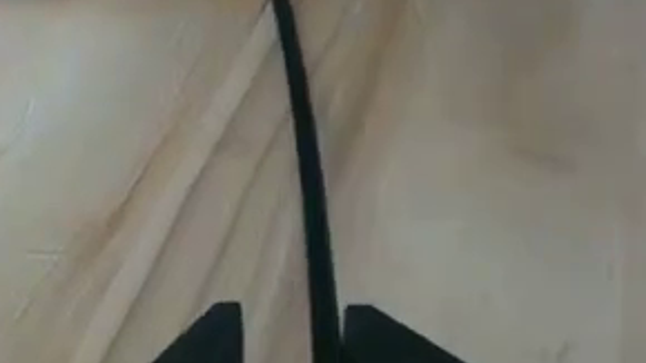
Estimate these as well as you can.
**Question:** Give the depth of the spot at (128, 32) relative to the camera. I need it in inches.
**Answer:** 7.5 in

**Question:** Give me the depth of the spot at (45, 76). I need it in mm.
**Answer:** 179 mm

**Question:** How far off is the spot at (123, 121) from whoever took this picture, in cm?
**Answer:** 16.9 cm

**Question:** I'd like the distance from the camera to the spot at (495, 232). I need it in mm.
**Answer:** 150 mm

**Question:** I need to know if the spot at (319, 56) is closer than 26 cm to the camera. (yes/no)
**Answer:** Yes

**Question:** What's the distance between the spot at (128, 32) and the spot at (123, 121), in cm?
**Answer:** 3.4 cm

